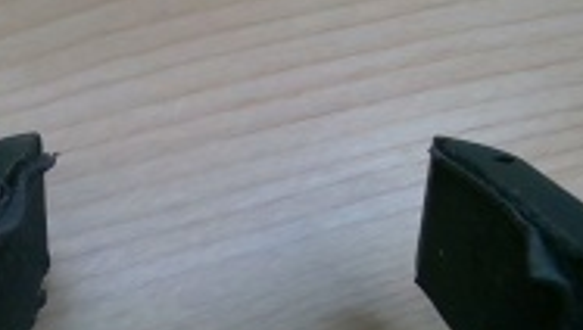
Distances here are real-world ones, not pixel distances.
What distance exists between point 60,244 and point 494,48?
0.106m

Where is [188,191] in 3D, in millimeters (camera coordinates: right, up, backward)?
(-19, -5, -121)

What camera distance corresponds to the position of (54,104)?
0.123 m

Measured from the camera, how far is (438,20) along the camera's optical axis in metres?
0.162

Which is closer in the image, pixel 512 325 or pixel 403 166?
pixel 512 325

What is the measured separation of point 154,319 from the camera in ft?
0.351

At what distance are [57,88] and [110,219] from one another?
0.030m

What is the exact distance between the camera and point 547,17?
171 millimetres

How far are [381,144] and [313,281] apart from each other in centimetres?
3.4

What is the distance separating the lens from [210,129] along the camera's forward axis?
0.425ft

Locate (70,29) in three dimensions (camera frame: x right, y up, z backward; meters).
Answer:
(-0.046, 0.028, -0.134)

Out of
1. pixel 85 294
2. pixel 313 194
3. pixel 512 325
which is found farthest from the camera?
pixel 313 194

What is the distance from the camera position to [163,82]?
0.435 ft

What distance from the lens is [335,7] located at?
156mm

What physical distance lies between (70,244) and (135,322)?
1.7cm

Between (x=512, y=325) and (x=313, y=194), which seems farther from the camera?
(x=313, y=194)

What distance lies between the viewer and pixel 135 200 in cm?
11.7

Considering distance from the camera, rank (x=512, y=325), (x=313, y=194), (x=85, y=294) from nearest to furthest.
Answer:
(x=512, y=325)
(x=85, y=294)
(x=313, y=194)

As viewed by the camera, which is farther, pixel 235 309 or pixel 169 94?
pixel 169 94

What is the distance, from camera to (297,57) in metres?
0.145

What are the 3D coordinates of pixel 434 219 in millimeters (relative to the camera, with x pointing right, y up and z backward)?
(18, -7, -95)

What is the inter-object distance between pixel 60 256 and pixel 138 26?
55 millimetres
